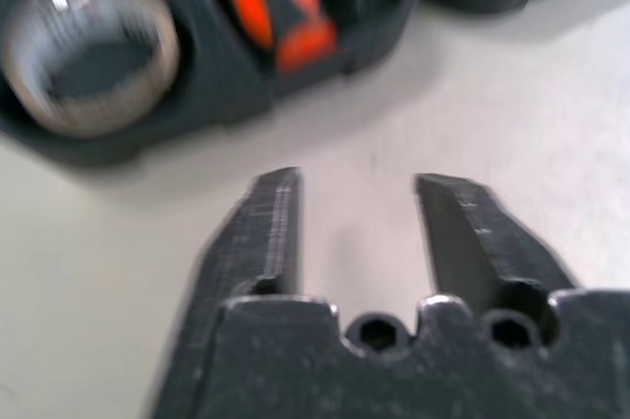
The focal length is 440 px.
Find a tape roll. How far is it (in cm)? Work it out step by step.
Position in the image: (108, 17)
Edge pixels: (12, 87), (174, 26)
Size in pixels = √((174 - 12)² + (87 - 26)²) = 173 px
True size ≈ 5.1 cm
Distance = focal length × true size / size in pixels = 440 × 5.1 / 173 = 13.0 cm
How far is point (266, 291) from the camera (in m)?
0.064
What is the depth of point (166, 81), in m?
0.135
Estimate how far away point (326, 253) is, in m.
0.136
